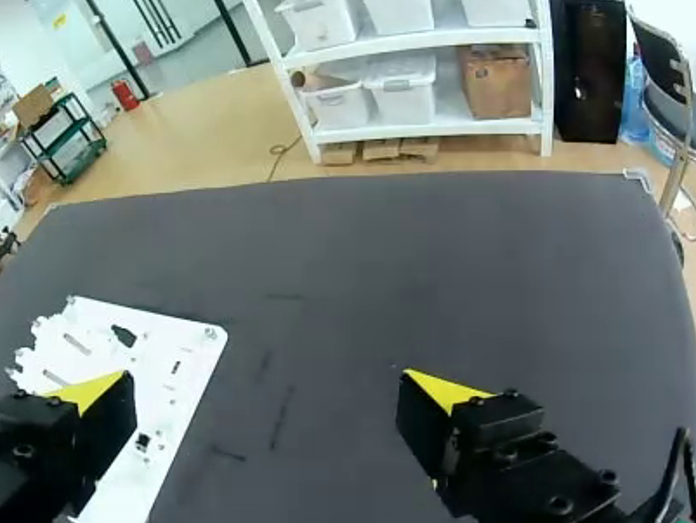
- How long would a straight line from the spot at pixel (257, 304) to the spot at pixel (219, 193) be?
[A] 11.9 cm
[B] 22.8 cm
- B
- If I drew a straight line from the spot at pixel (183, 230) to the spot at pixel (16, 225), how long would it be?
[A] 684.2 cm
[B] 367.6 cm
[C] 197.5 cm
- B
- Tell me the distance from the camera to the spot at pixel (229, 476).
[A] 25.4 cm
[B] 50.5 cm
- A
- Work out how far the spot at pixel (379, 221) is from the camera's viewpoint.
[A] 84.6 cm
[B] 18.8 cm
[C] 39.8 cm
- C
